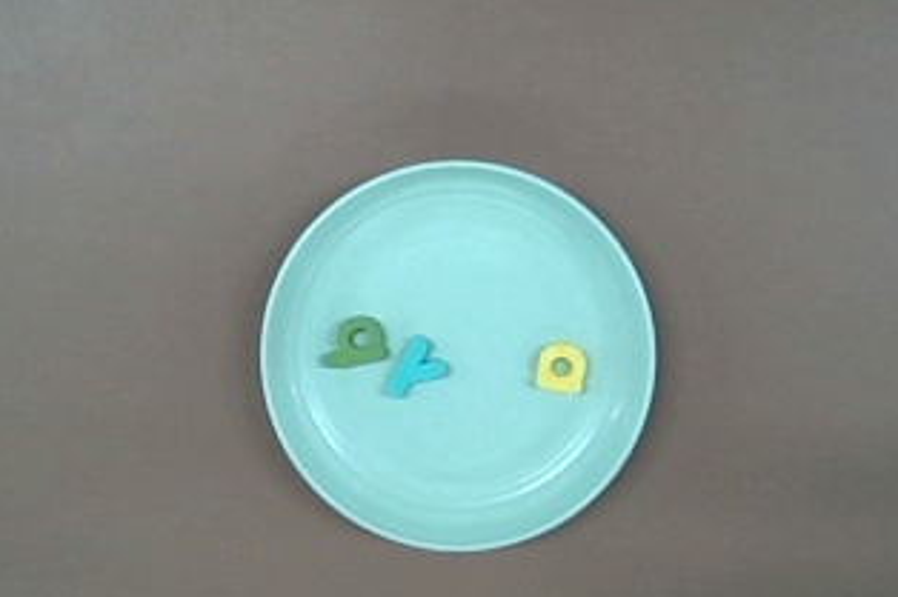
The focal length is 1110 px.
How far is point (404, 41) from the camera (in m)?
0.570
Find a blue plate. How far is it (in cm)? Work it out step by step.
Position in the image: (476, 267)
Endpoints: (261, 357), (653, 357)
Span in pixels = 653 − 261 = 392 px
True span ≈ 19.7 cm
Distance = focal length × true span / span in pixels = 1110 × 19.7 / 392 = 55.8 cm
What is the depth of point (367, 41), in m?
0.571
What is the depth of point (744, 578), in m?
0.584
